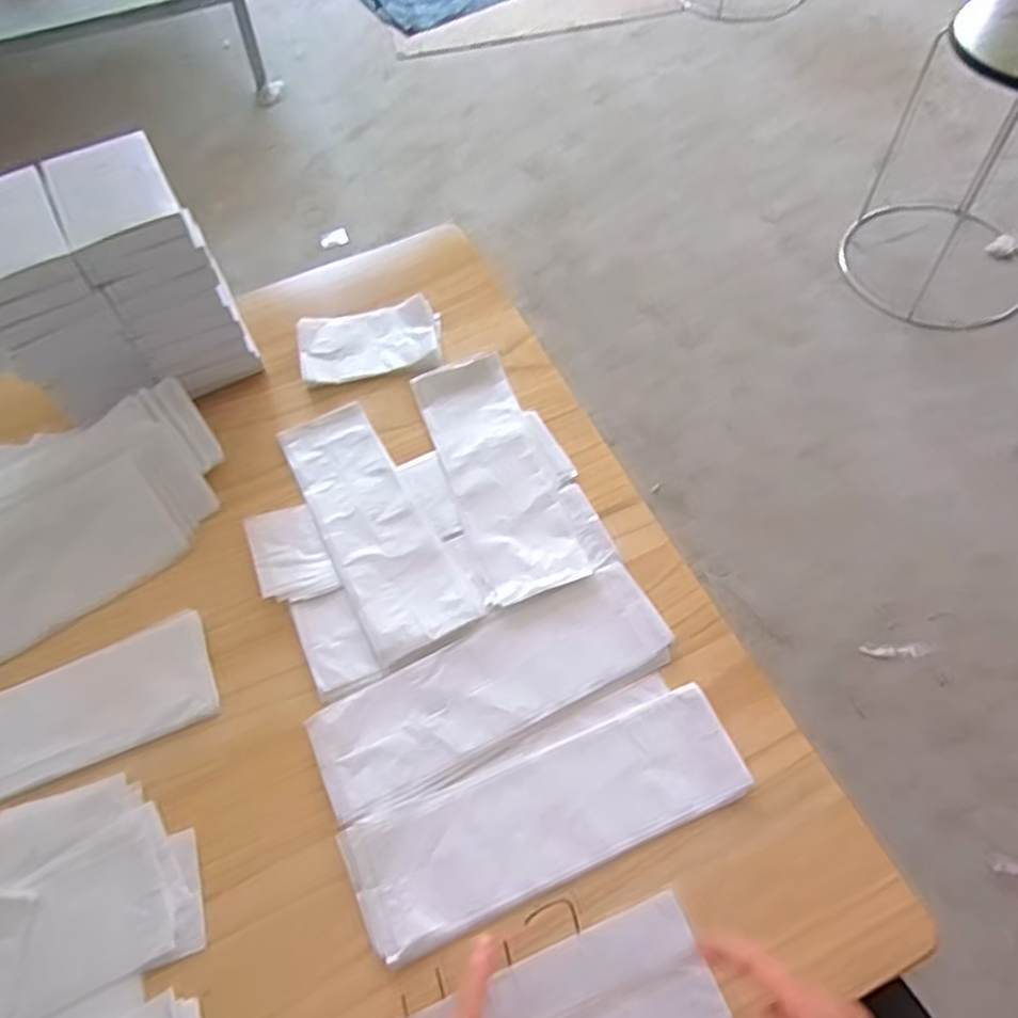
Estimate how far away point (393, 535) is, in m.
0.61
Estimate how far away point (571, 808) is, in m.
0.49
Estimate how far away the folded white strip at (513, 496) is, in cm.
63.0
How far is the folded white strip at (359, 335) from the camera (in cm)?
69.6
